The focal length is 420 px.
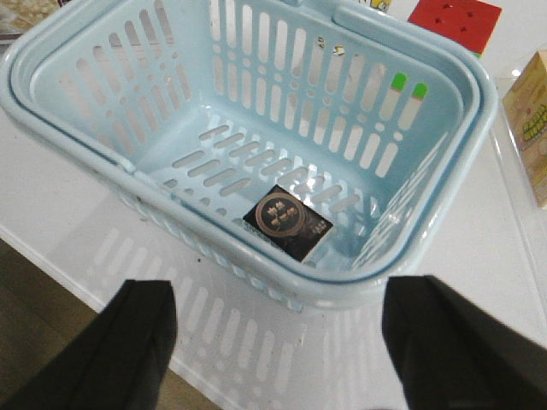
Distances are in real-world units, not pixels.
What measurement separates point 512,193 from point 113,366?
493mm

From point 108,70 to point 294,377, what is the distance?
0.320 metres

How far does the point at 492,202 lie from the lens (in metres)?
0.466

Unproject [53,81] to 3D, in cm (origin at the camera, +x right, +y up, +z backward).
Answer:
(-16.6, 8.7, -32.5)

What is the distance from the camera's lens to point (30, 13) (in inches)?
20.47

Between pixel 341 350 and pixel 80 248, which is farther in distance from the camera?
pixel 80 248

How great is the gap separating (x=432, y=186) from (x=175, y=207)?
15.4cm

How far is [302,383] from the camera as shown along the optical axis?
0.371 meters

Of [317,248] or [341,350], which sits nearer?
[341,350]

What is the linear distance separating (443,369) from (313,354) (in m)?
0.325

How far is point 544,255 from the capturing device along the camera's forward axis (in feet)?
1.429

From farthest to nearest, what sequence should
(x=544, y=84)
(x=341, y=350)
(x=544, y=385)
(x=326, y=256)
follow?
(x=544, y=84) > (x=326, y=256) > (x=341, y=350) > (x=544, y=385)

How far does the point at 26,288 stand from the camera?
1219 mm

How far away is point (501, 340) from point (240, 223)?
361mm

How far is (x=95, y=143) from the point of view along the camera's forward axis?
10.59 inches

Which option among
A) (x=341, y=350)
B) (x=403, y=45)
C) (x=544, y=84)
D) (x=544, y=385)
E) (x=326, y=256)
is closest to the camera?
(x=544, y=385)

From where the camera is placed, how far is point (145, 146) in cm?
46.4

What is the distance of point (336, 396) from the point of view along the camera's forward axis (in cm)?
36.7

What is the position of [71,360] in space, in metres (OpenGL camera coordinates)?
(-0.037, -0.031, -0.080)

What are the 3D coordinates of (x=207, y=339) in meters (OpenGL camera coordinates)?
(-0.058, -0.132, -0.387)

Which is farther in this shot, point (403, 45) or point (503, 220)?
point (503, 220)

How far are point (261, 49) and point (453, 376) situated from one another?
15.30 inches

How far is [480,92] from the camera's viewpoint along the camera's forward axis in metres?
0.297
